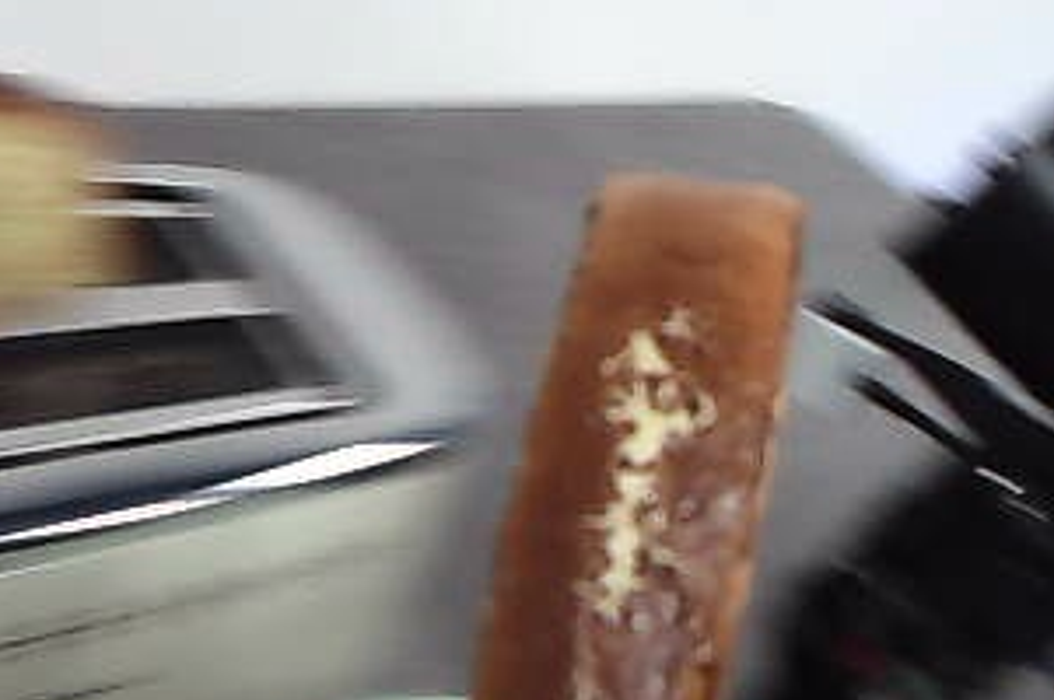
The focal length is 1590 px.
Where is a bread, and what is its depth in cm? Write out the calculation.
Location: (625, 561)
Edge pixels: (487, 618), (725, 662)
Span in pixels = sqrt((725 - 487)**2 + (662 - 618)**2) = 242 px
Real span ~ 1.5 cm
Distance from the camera = focal length * real span / span in pixels = 1590 * 1.5 / 242 = 9.9 cm
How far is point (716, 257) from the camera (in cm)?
10.1
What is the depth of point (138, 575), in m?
0.384
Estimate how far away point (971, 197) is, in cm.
46.3
